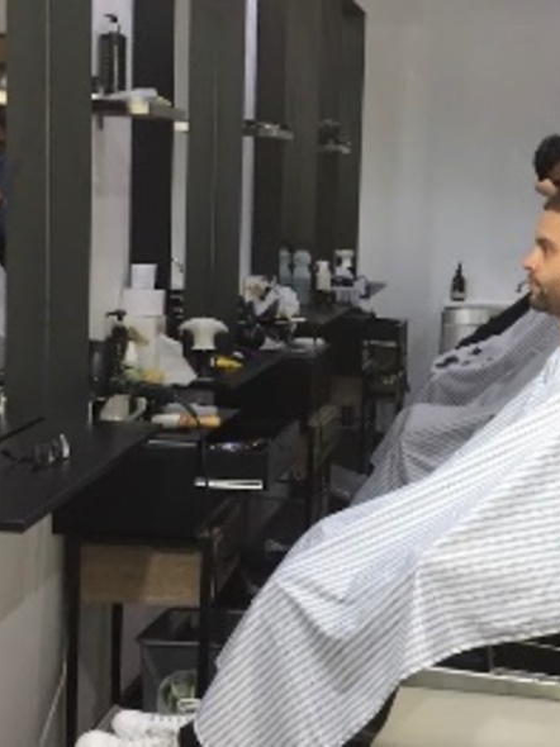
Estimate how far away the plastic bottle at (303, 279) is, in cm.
491.0
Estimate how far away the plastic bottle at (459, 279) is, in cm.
674.6
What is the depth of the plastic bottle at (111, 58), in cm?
274.8
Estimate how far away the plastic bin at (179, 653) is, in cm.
261.7
